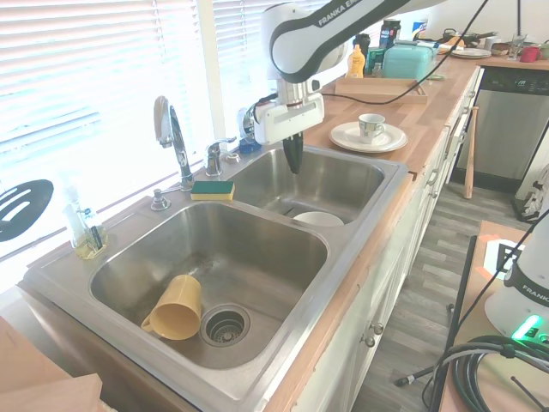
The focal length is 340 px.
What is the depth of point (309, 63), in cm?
56.3
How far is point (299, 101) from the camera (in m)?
0.732
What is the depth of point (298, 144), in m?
0.790
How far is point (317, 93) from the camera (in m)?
0.772
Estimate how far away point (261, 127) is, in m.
0.703
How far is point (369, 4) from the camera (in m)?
0.495
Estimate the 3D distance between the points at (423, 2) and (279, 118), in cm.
32.6
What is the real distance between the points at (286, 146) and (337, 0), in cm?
33.1
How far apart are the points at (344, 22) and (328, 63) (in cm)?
9.2
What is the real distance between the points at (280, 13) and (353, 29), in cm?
19.1
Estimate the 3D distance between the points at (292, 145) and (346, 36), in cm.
28.8
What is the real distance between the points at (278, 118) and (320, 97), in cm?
13.4
